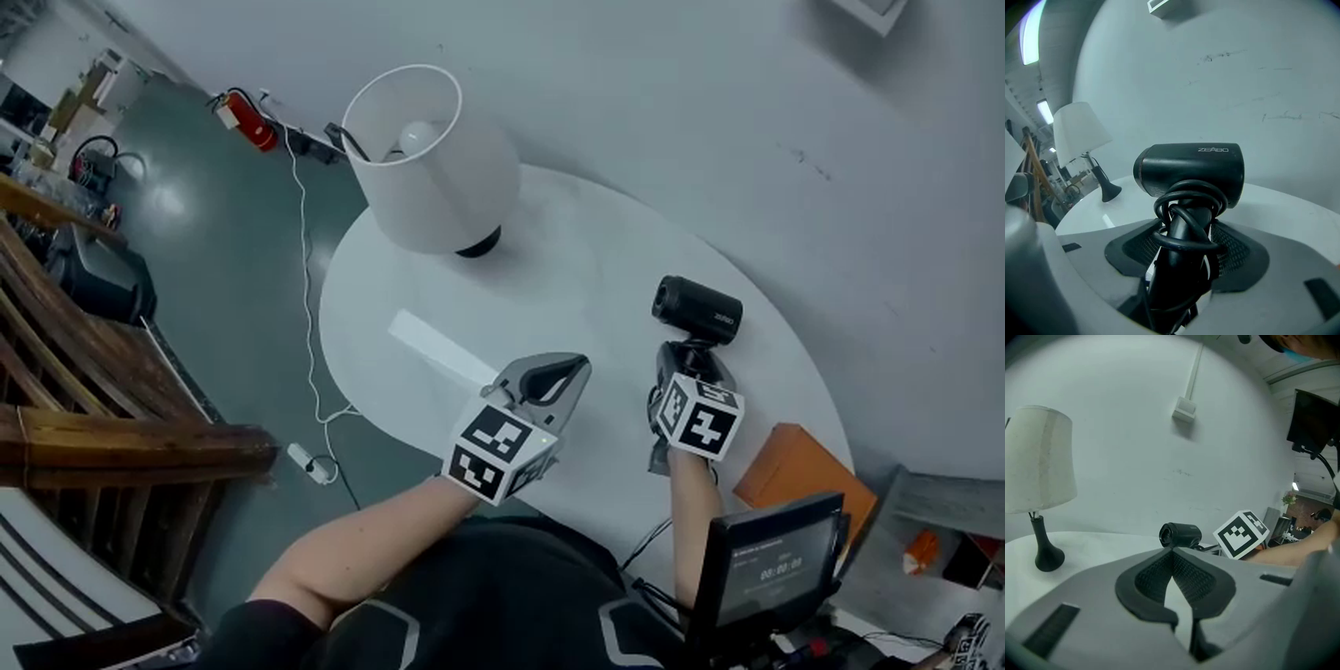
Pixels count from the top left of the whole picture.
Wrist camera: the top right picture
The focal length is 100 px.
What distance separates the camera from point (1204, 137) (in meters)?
0.247

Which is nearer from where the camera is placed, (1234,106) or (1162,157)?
(1162,157)

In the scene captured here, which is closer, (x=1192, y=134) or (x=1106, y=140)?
(x=1192, y=134)

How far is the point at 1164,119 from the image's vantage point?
29.7 cm

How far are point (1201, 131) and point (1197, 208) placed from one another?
0.706 feet

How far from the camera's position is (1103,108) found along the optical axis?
0.531m

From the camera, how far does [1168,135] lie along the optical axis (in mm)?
319

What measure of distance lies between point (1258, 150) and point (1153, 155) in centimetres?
22.6

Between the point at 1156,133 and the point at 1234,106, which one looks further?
the point at 1156,133

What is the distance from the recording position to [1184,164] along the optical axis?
3.86 inches

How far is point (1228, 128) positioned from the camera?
0.197 m

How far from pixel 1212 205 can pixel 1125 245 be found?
3.12 inches

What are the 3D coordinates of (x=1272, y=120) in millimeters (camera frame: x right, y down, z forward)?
(198, -98, 127)

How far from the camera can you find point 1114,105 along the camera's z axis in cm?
44.1

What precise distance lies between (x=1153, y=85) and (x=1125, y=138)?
0.325 m

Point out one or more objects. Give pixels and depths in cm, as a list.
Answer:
- dryer (1190, 168): 9.6 cm

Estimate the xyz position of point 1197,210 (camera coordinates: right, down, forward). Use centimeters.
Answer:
(2.2, 4.0, 8.4)

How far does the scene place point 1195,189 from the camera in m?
0.090
